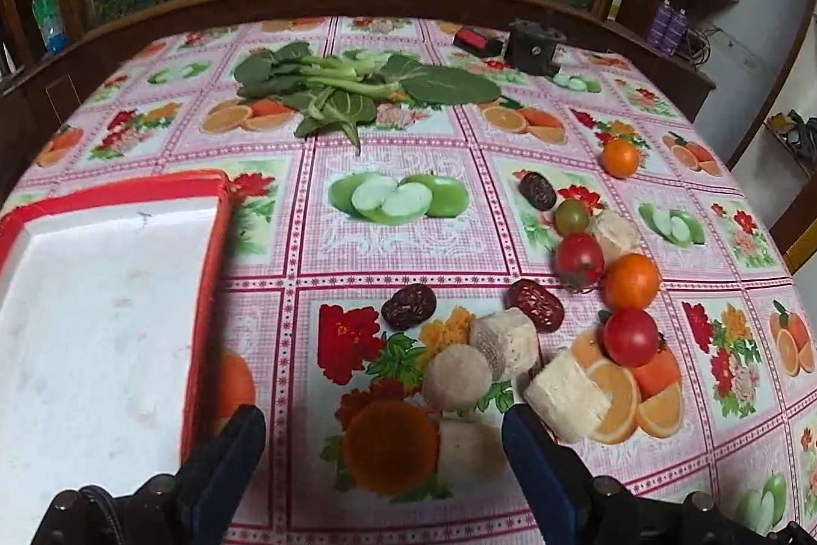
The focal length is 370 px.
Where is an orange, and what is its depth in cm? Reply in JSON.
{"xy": [616, 428], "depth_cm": 15.6}
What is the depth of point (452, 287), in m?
0.190
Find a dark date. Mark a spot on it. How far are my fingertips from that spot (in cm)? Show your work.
Where the fingertips would meet: at (381, 406), depth ≈ 13.1 cm
Dark date: at (412, 306), depth ≈ 16.6 cm
Forward = object depth − fingertip depth = 16.6 − 13.1 = 3.5 cm
Right of the fingertips ≈ 1.4 cm
Down from the fingertips ≈ -3.6 cm
Distance = √(forward² + right² + down²) = √(3.5² + 1.4² + (-3.6)²) = 5.2 cm
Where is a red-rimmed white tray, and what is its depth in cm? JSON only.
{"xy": [74, 379], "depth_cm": 14.6}
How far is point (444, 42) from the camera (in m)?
0.380
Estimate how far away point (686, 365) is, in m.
0.175
